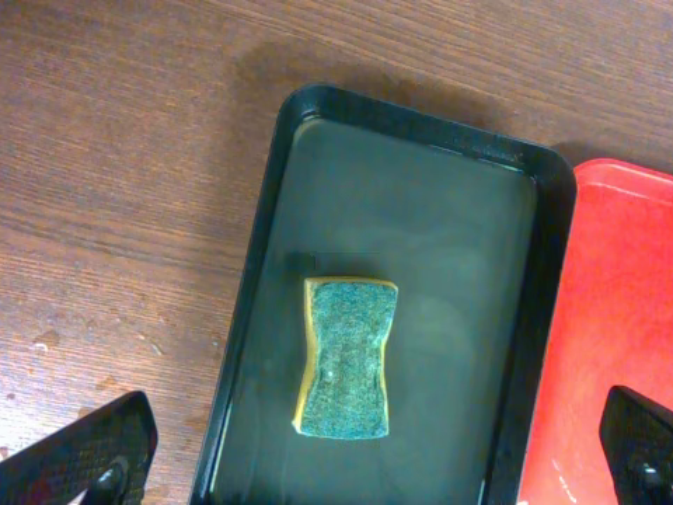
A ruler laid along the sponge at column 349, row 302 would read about 9 cm.
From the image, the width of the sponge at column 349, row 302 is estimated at 5 cm.
